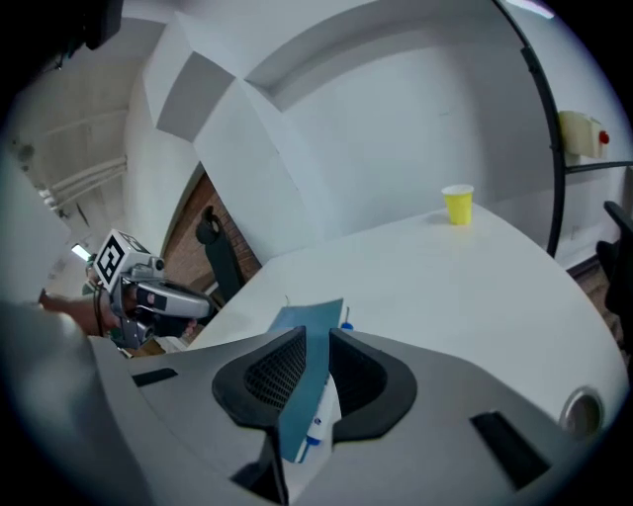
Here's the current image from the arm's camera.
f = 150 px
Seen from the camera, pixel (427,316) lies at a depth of 6 in.
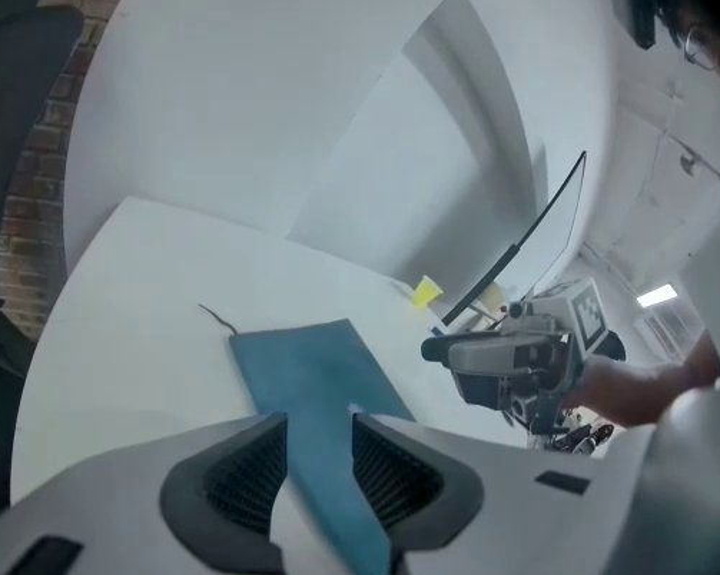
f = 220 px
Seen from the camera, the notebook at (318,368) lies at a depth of 7 in.
